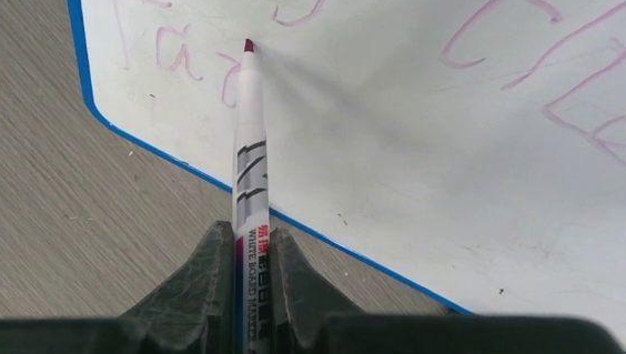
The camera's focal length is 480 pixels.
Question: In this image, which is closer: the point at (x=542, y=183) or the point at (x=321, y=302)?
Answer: point at (x=321, y=302)

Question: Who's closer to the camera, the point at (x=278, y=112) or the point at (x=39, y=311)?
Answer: point at (x=278, y=112)

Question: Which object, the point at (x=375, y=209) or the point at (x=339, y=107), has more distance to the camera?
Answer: point at (x=375, y=209)

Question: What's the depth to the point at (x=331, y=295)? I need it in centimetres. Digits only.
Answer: 9.1

